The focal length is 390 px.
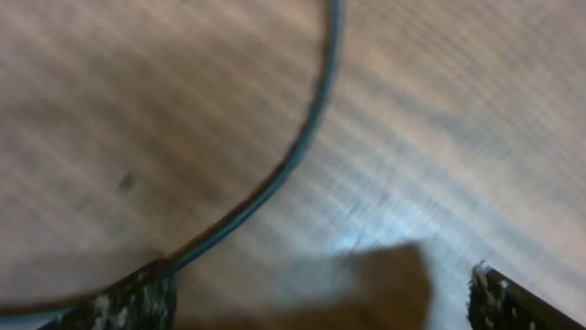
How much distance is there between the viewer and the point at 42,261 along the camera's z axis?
0.332 ft

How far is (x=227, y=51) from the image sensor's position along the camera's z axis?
11.1 cm

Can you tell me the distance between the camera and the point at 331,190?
0.110 m

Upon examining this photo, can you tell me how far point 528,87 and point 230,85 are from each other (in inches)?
3.70

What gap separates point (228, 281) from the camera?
10.5 cm

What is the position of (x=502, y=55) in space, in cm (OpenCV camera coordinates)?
(6.8, -3.6, 12.0)

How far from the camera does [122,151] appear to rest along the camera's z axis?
0.106 meters

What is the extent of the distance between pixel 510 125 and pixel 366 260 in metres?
0.062

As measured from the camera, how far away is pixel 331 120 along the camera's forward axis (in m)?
0.112

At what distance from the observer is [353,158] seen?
0.365 ft

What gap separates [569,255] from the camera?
11.4 cm

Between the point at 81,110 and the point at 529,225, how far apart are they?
0.131 m

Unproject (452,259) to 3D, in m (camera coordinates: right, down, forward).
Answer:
(0.046, 0.027, 0.111)

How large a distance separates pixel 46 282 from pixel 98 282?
12mm

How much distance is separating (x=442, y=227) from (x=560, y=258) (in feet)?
0.130

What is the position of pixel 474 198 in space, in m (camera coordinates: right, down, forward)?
(0.054, 0.010, 0.113)

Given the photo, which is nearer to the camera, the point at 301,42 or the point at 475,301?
the point at 475,301

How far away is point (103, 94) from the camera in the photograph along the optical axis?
0.351 ft

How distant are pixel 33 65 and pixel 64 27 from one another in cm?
1.3

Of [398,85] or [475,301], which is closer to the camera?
[475,301]
